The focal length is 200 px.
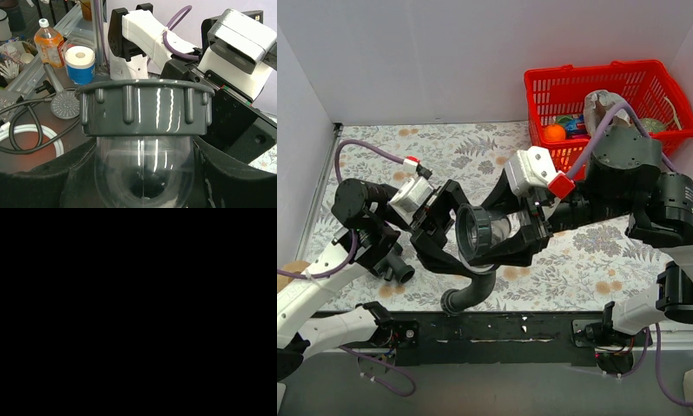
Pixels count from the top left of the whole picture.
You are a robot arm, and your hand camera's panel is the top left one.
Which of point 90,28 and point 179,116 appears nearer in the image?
point 179,116

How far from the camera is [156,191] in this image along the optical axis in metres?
0.094

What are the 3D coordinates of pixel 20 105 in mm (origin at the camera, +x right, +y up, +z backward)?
(-413, -4, -726)

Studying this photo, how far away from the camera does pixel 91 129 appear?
0.099 metres

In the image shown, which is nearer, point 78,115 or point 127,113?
point 127,113

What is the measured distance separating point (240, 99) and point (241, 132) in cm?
3.1

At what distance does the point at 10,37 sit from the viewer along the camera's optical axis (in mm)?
2208

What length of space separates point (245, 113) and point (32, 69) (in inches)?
35.41

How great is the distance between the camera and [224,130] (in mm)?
189

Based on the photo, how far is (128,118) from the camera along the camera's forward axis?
8.9cm

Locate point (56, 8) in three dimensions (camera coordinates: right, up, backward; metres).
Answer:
(-0.747, 0.877, -1.885)

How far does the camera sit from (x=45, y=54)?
82.1 centimetres

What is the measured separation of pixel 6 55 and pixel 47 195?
2032 millimetres

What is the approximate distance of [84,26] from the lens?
1028mm

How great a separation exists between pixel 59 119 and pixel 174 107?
0.702m

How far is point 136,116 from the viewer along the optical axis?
3.59 inches

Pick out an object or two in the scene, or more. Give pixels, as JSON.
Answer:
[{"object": "clear cup", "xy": [144, 174]}]
